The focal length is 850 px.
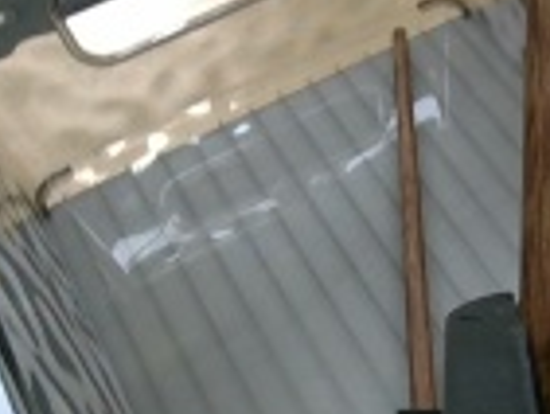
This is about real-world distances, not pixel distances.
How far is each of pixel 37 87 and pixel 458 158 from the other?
0.116 metres

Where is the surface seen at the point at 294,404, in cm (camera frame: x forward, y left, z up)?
(21.7, -0.5, -5.0)

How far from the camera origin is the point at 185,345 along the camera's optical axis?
234 millimetres

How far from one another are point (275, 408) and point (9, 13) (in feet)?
0.386

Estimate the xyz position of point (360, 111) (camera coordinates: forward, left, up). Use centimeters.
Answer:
(26.7, -2.7, 2.9)

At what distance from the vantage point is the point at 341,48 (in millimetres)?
279

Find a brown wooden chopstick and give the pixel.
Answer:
(544, 91)

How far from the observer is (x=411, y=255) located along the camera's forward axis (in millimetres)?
226

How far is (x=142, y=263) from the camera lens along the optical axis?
25.2cm

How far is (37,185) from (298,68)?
0.085 metres

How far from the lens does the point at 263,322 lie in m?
0.233

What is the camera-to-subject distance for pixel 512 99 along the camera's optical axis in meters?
0.257

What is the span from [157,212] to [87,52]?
47 millimetres

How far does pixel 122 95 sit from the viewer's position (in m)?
0.265

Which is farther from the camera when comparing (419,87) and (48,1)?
(419,87)

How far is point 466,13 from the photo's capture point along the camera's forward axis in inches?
10.95
